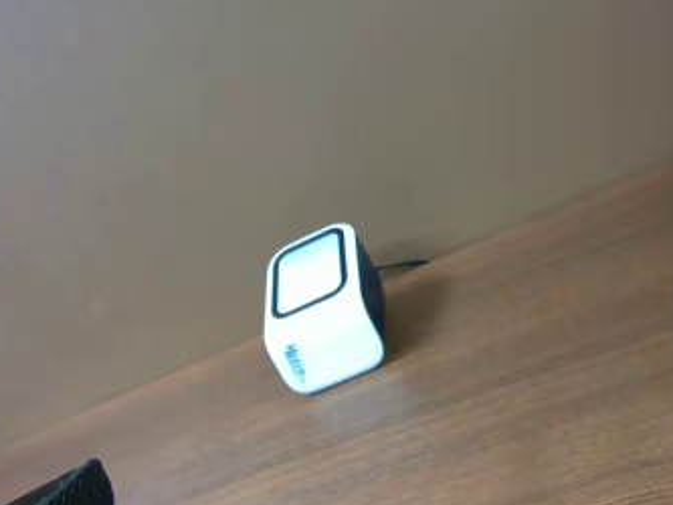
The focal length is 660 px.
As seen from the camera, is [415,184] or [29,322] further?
[29,322]

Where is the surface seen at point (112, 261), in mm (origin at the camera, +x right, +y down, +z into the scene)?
(-222, 10, 698)

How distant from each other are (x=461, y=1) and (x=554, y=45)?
0.282ft

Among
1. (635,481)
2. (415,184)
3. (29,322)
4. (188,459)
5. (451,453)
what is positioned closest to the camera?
(635,481)

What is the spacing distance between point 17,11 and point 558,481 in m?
0.564

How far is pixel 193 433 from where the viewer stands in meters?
0.596

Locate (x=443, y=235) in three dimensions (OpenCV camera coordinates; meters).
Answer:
(0.105, -0.016, 0.627)

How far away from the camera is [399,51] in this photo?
0.555m

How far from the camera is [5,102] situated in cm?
63.4

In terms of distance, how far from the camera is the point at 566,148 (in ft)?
1.864

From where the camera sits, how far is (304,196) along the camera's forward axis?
632mm

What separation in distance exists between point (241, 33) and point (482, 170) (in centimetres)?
23.9

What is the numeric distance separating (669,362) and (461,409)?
133 mm

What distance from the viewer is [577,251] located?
503 mm

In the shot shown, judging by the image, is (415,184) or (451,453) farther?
(415,184)

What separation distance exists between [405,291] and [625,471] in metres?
0.322

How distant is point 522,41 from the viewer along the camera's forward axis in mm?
534

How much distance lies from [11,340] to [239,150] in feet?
1.163

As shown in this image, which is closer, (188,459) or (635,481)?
(635,481)

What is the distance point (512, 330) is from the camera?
462 millimetres

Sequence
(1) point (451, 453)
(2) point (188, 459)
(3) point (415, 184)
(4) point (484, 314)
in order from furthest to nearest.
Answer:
(3) point (415, 184)
(2) point (188, 459)
(4) point (484, 314)
(1) point (451, 453)

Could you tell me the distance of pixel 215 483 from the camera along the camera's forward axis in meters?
0.504

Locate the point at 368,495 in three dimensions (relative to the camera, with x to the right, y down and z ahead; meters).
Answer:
(0.021, 0.147, 0.396)
